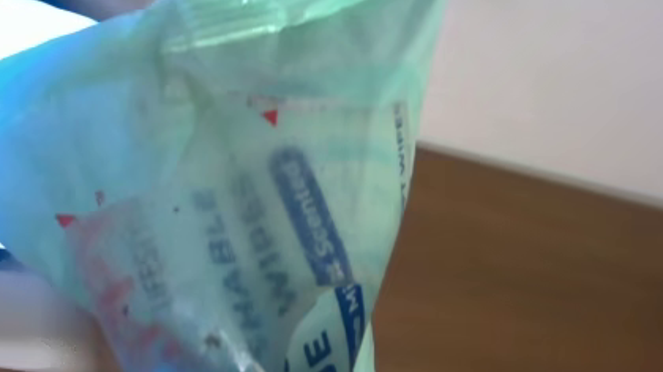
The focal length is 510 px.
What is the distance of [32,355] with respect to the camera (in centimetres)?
18.0

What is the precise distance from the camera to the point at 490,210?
27.8 centimetres

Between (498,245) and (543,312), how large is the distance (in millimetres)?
39

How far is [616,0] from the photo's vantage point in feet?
0.67

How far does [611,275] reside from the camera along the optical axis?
287 millimetres

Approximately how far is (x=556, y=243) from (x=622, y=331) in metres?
0.05

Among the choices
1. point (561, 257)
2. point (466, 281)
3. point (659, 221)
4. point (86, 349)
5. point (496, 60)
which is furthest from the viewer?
point (659, 221)

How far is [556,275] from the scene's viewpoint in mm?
275

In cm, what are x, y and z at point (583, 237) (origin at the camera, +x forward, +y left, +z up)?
(29.2, -13.4, -2.8)

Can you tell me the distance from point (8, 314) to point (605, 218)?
0.989ft

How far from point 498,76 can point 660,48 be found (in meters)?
0.06

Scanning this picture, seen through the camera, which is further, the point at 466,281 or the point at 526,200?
the point at 526,200

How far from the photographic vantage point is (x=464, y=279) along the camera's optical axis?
256mm

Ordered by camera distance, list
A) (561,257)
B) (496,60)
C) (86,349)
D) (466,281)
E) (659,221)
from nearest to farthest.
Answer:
1. (86,349)
2. (496,60)
3. (466,281)
4. (561,257)
5. (659,221)

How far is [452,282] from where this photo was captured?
253 millimetres

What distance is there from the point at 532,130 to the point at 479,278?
0.08 metres

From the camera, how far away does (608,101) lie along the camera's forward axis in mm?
249

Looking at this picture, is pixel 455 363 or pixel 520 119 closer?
pixel 455 363

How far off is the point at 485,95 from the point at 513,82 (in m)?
0.01

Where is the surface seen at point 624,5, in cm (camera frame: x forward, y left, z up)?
(20.7, -11.0, 6.8)

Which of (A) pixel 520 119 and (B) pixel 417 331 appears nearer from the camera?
(B) pixel 417 331

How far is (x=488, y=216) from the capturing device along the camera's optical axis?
27.7cm

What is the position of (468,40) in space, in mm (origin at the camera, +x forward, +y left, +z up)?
(222, -56, 61)
